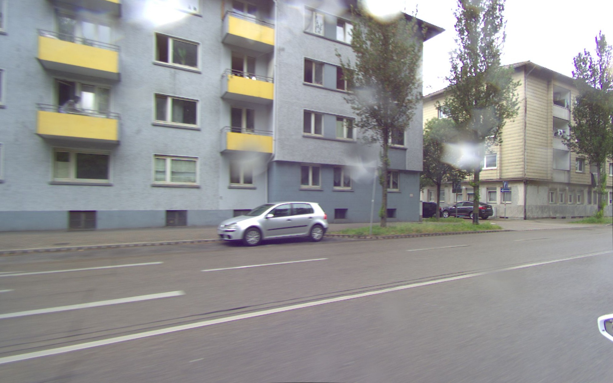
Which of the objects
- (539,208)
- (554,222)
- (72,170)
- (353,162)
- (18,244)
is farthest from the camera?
(539,208)

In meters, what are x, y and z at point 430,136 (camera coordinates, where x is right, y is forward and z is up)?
(8.72, 22.48, 3.95)

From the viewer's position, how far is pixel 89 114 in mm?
13261

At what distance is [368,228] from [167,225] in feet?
30.5

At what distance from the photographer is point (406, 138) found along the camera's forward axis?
20.5 meters

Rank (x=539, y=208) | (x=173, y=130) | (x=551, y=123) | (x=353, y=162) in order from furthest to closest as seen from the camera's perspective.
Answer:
(x=551, y=123) → (x=539, y=208) → (x=353, y=162) → (x=173, y=130)

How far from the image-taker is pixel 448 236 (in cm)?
1315

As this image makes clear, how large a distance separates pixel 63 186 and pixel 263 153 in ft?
28.7

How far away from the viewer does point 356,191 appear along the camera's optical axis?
1878 cm

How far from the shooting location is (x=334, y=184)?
18221 millimetres

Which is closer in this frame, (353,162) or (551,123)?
(353,162)

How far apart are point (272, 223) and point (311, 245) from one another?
5.15ft

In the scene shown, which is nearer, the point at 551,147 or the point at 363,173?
the point at 363,173

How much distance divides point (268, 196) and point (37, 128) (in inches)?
383

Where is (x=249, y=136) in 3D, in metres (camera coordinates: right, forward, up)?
(-2.94, 15.55, 2.73)

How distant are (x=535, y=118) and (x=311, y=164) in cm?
2408

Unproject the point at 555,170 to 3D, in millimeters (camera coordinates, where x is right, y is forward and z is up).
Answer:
(23605, 30133, 2115)

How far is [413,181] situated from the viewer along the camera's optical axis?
2115cm

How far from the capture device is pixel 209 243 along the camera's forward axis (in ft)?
36.1

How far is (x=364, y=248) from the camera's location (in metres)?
9.70

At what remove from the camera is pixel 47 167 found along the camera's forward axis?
1254 centimetres

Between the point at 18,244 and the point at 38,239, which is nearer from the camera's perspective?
the point at 18,244

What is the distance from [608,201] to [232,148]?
44874 millimetres
